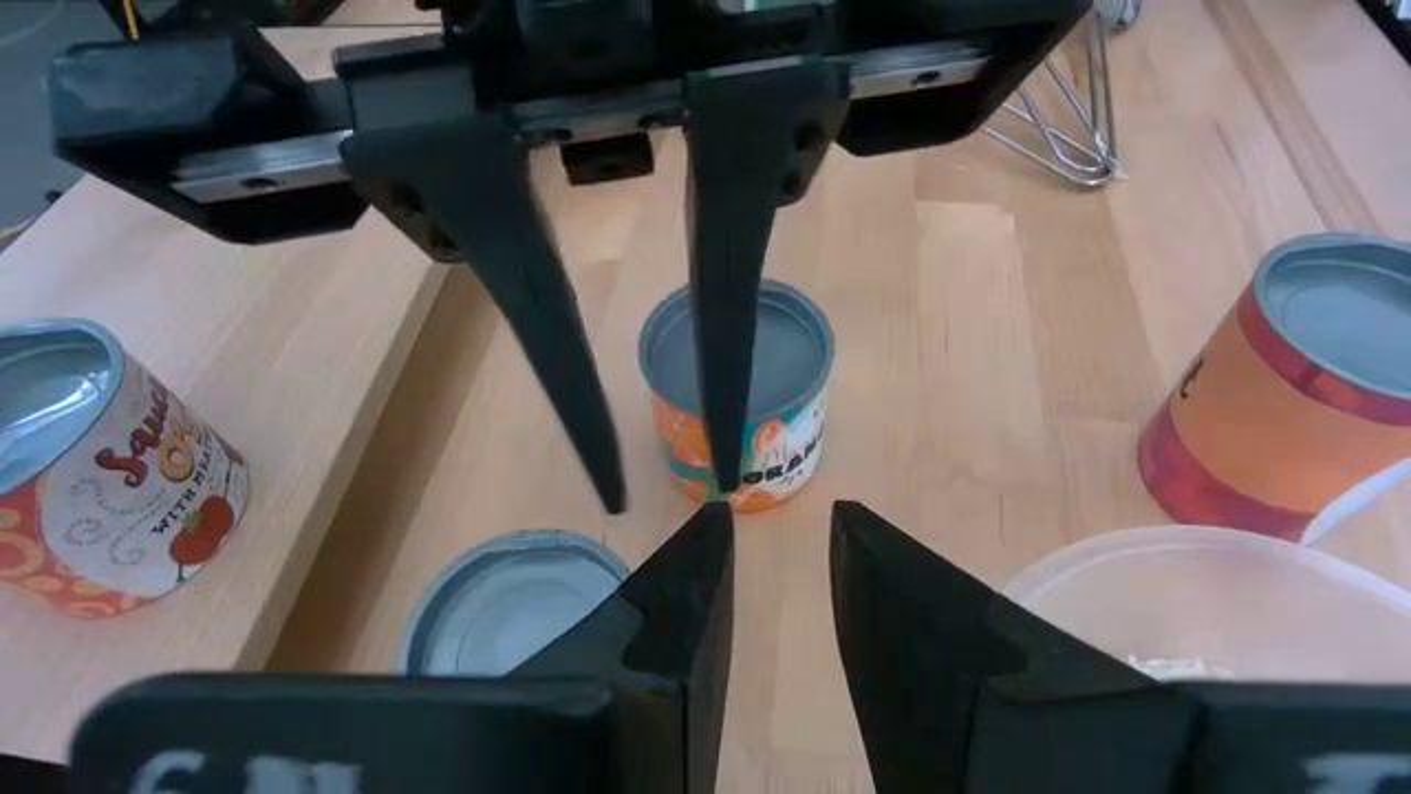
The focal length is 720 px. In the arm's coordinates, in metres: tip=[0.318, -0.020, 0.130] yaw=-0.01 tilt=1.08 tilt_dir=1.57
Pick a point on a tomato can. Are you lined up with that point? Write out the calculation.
Tomato can: at (1275, 440)
Going straight down, the gripper lands at: (758, 774)
Error right in the image ≈ 0.152 m
Error up in the image ≈ 0.072 m
Image right, in the arm's axes = (cos(yaw), sin(yaw)) = (cos(-0.01), sin(-0.01)) = (1.000, -0.010)
Image up, in the arm's axes = (-sin(yaw), cos(yaw)) = (0.010, 1.000)
Move = error right × image right + error up × image up = 0.152 × (1.000, -0.010) + 0.072 × (0.010, 1.000) = (0.153, 0.070) m
New position = tip + move = (0.318, -0.020) + (0.153, 0.070) = (0.471, 0.050) m
Length of the move = √(0.153² + 0.070²) = 0.168 m
Lined up (within 0.02 m)? 0.168 ≥ 0.02, so no
